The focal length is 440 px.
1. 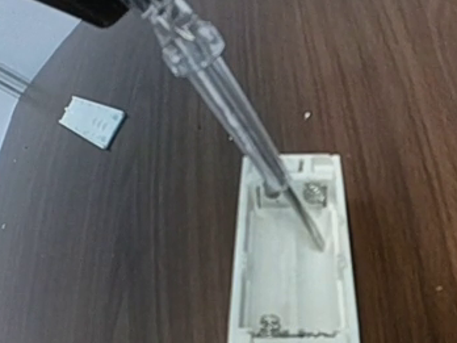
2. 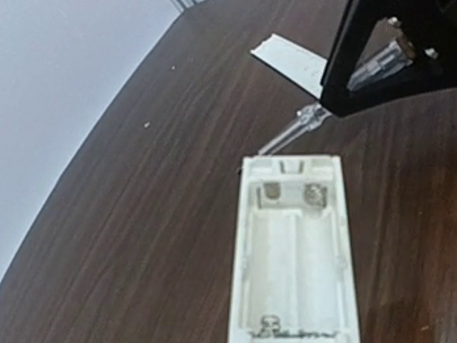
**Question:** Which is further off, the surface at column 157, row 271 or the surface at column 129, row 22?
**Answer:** The surface at column 129, row 22.

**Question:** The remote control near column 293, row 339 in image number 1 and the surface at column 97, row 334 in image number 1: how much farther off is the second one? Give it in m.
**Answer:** Approximately 0.126 metres.

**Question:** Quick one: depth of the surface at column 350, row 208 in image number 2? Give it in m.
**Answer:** Approximately 0.219 metres.

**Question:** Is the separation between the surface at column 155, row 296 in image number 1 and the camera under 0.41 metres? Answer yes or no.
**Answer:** Yes.

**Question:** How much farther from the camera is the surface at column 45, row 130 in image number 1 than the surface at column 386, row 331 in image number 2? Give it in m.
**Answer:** 0.305 metres.

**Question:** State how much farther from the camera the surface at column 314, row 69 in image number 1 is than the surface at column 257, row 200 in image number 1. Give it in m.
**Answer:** Approximately 0.060 metres.

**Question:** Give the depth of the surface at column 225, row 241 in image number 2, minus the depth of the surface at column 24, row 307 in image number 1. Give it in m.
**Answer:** -0.047 metres.

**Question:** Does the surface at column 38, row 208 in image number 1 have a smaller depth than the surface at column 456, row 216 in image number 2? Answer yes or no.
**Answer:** No.

